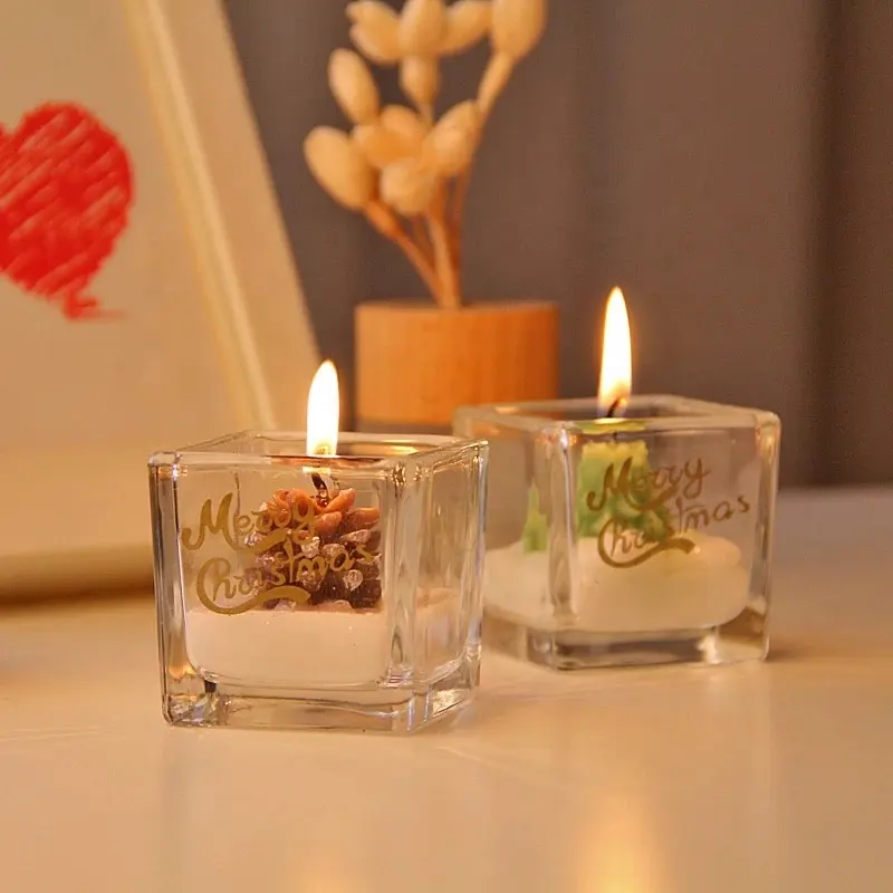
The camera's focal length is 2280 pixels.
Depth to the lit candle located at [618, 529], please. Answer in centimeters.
44.3
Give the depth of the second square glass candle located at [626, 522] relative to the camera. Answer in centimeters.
44.4
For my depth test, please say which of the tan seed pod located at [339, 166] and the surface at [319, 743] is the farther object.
tan seed pod located at [339, 166]
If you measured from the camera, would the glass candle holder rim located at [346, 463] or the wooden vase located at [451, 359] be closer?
glass candle holder rim
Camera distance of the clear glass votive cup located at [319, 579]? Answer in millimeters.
404
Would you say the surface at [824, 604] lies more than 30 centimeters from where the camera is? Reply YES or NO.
YES
